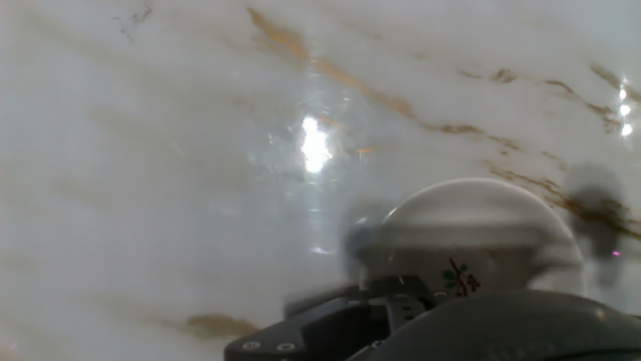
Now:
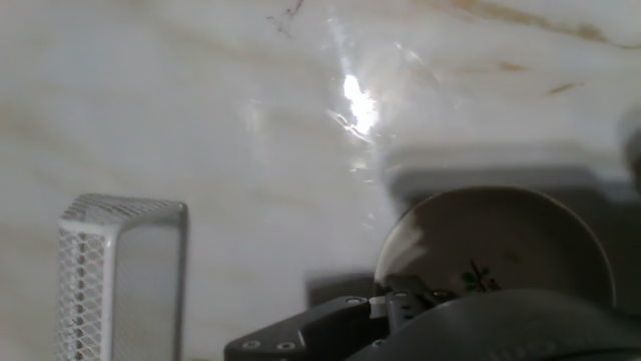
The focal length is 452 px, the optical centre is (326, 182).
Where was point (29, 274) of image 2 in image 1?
out of view
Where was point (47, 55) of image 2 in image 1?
out of view
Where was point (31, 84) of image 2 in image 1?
out of view
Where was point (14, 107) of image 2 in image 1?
out of view
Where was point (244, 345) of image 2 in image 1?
on the gripper
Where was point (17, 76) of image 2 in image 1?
out of view
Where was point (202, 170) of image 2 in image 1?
out of view
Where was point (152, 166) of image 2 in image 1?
out of view
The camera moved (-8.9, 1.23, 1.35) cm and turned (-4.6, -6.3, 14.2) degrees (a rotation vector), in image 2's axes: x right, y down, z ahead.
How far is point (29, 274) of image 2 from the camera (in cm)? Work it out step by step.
In image 1: out of view, so can't triangulate
Depth ≈ 25.2 cm
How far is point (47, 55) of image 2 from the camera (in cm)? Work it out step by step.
In image 1: out of view, so can't triangulate
Depth ≈ 24.0 cm
